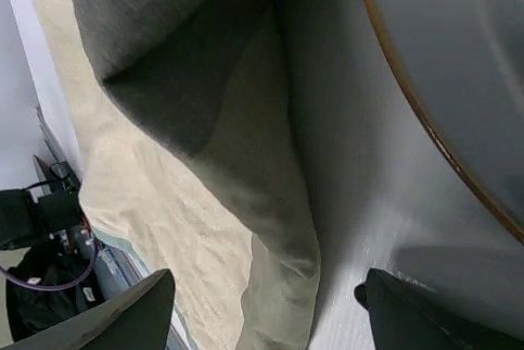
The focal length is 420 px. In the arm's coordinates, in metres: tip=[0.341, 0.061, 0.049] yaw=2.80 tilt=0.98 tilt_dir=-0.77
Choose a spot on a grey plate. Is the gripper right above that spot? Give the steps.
Grey plate: pixel (501, 52)
Going straight down, the gripper lands at: (298, 268)
Offset right in the image ≈ 0.053 m
Offset up in the image ≈ 0.079 m
Image right, in the arm's axes = (cos(yaw), sin(yaw)) = (cos(2.80), sin(2.80)) = (-0.942, 0.335)
Image up, in the arm's axes = (-sin(yaw), cos(yaw)) = (-0.335, -0.942)
Move = offset right × image right + offset up × image up = 0.053 × (-0.942, 0.335) + 0.079 × (-0.335, -0.942) = (-0.076, -0.057) m
Target = tip + move = (0.341, 0.061) + (-0.076, -0.057) = (0.265, 0.004) m
Distance to move = √((-0.076)² + (-0.057)²) = 0.095 m
Lined up (within 0.02 m)? 0.095 ≥ 0.02, so no
